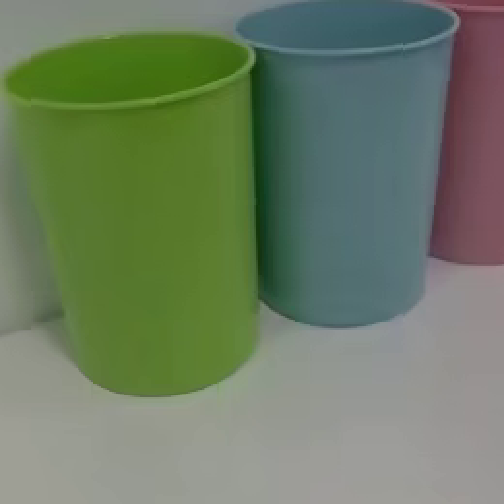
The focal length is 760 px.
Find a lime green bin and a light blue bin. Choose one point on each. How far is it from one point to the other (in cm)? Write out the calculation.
Lime green bin: at (142, 181), depth ≈ 46.5 cm
Light blue bin: at (346, 121), depth ≈ 51.8 cm
Gap in the image plane ≈ 14.1 cm
Depth gap = 51.8 - 46.5 = 5.3 cm
Straight-line distance = sqrt(gap in the image plane^2 + depth gap^2) = sqrt(14.1^2 + 5.3^2) = 15.1 cm
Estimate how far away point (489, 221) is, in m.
0.661
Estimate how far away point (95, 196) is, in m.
0.471
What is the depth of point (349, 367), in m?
0.579
